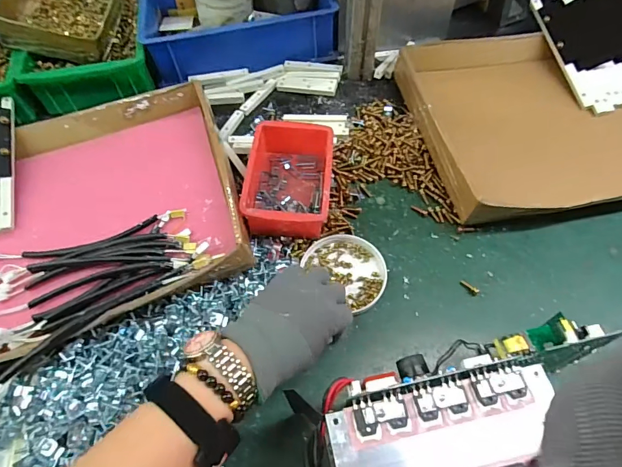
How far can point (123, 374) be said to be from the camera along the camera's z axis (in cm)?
38.2

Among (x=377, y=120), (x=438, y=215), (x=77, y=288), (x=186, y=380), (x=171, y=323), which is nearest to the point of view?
(x=186, y=380)

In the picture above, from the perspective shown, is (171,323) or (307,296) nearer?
(307,296)

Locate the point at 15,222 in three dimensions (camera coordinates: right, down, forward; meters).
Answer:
(-0.372, -0.013, 0.515)

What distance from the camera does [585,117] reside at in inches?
23.44

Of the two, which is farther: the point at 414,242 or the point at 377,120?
the point at 377,120

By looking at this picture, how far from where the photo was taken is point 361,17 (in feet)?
1.831

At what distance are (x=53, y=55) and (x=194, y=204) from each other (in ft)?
1.126

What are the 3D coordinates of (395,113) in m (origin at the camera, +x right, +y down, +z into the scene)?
(0.126, -0.178, 0.608)

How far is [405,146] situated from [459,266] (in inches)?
7.20

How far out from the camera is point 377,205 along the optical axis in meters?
0.527

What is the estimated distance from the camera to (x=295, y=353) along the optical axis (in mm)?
341

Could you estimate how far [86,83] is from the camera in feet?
1.997

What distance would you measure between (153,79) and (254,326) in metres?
0.473

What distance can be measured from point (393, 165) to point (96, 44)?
0.461 meters

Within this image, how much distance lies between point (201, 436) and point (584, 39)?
750 mm

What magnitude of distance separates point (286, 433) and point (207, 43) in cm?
54.4

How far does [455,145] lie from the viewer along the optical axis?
0.599 metres

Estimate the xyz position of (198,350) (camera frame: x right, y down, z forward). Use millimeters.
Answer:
(-90, 94, 321)

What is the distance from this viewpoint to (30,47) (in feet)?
1.945

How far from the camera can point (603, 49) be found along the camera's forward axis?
2.039ft

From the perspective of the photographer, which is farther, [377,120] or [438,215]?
[377,120]

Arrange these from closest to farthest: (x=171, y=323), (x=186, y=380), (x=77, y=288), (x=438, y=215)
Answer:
(x=186, y=380)
(x=171, y=323)
(x=77, y=288)
(x=438, y=215)
